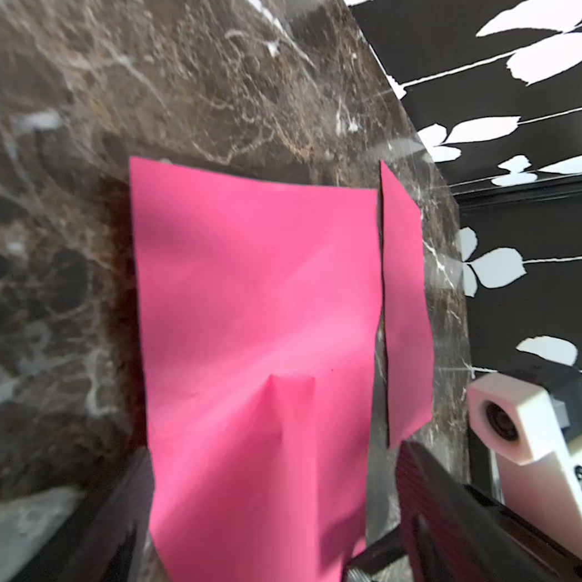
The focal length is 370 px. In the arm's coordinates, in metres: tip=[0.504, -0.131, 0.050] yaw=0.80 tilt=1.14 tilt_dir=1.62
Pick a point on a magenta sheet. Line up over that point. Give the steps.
Magenta sheet: at (255, 256)
Spot straight below the gripper: (189, 444)
Offset right in the image ~ 0.028 m
Offset up in the image ~ 0.060 m
Image right, in the arm's axes = (cos(yaw), sin(yaw)) = (cos(0.80), sin(0.80)) = (0.697, 0.717)
Image up, in the arm's axes = (-sin(yaw), cos(yaw)) = (-0.717, 0.697)
Move = offset right * image right + offset up * image up = 0.028 * (0.697, 0.717) + 0.060 * (-0.717, 0.697) = (-0.024, 0.062) m
Goal = tip + move = (0.504, -0.131) + (-0.024, 0.062) = (0.480, -0.069) m
Length of the move = sqrt((-0.024)**2 + 0.062**2) = 0.066 m
Lined up before the move (within 0.02 m)? 0.066 >= 0.02, so no
